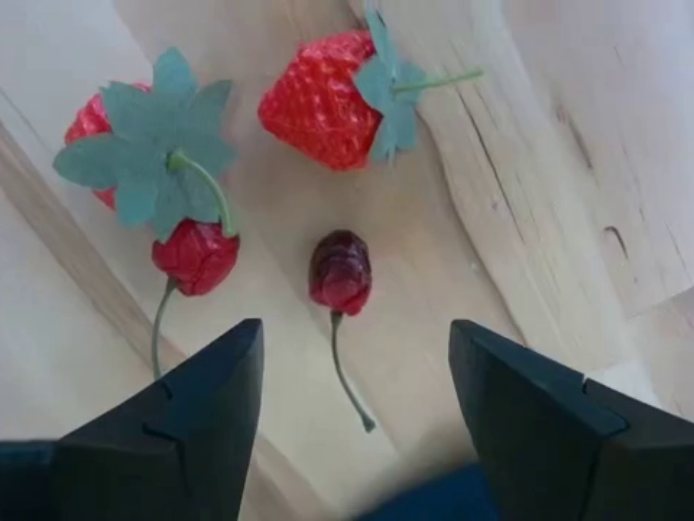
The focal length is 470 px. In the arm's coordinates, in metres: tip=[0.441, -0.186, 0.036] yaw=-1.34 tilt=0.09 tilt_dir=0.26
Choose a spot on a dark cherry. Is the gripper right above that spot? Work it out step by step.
Dark cherry: pixel (339, 271)
Spot straight below the gripper: (363, 303)
Error right in the picture ≈ -0.007 m
Error up in the picture ≈ 0.009 m
Picture right, in the arm's axes = (cos(yaw), sin(yaw)) = (cos(-1.34), sin(-1.34)) = (0.229, -0.973)
Picture up, in the arm's axes = (-sin(yaw), cos(yaw)) = (0.973, 0.229)
Move = error right * picture right + error up * picture up = -0.007 * (0.229, -0.973) + 0.009 * (0.973, 0.229) = (0.007, 0.009) m
Target = tip + move = (0.441, -0.186) + (0.007, 0.009) = (0.448, -0.177) m
Length of the move = sqrt(0.007^2 + 0.009^2) = 0.011 m
Lined up (within 0.02 m)? 0.011 < 0.02, so yes
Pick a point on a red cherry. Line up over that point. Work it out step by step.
Red cherry: pixel (195, 256)
Spot straight below the gripper: (363, 303)
Error right in the picture ≈ -0.045 m
Error up in the picture ≈ 0.014 m
Picture right, in the arm's axes = (cos(yaw), sin(yaw)) = (cos(-1.34), sin(-1.34)) = (0.229, -0.973)
Picture up, in the arm's axes = (-sin(yaw), cos(yaw)) = (0.973, 0.229)
Move = error right * picture right + error up * picture up = -0.045 * (0.229, -0.973) + 0.014 * (0.973, 0.229) = (0.003, 0.047) m
Target = tip + move = (0.441, -0.186) + (0.003, 0.047) = (0.444, -0.139) m
Length of the move = sqrt(0.003^2 + 0.047^2) = 0.047 m
Lined up already (within 0.02 m)? 0.047 >= 0.02, so no
